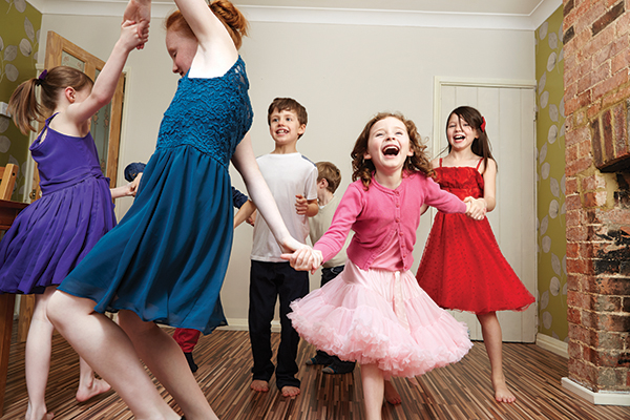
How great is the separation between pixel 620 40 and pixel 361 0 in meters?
2.23

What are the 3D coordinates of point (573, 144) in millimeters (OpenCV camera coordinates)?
(1311, -332, 2092)

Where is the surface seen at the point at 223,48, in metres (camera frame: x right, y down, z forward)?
(-0.23, -0.40, 1.03)

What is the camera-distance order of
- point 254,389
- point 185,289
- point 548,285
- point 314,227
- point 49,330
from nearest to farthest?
1. point 185,289
2. point 49,330
3. point 254,389
4. point 314,227
5. point 548,285

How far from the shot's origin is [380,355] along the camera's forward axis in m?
1.25

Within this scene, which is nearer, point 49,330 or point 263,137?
point 49,330

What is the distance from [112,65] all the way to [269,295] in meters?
1.21

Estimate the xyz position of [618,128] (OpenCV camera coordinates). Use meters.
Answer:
(1.30, -0.35, 1.77)

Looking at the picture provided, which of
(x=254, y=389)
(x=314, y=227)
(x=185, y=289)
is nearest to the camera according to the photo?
(x=185, y=289)

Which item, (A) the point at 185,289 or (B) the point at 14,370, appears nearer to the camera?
(A) the point at 185,289

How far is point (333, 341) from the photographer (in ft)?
4.30

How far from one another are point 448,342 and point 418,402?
1.82 feet

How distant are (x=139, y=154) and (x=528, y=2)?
11.5 ft

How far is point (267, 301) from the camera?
199cm

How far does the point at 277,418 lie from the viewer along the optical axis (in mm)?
1543

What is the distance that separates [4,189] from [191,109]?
126 cm

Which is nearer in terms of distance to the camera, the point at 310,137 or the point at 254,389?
the point at 254,389

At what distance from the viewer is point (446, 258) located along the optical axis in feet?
6.48

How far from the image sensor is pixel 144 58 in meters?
3.64

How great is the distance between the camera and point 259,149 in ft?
11.6

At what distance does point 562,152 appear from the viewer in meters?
3.06

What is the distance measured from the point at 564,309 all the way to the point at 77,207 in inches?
123

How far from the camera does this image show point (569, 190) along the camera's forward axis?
211 centimetres
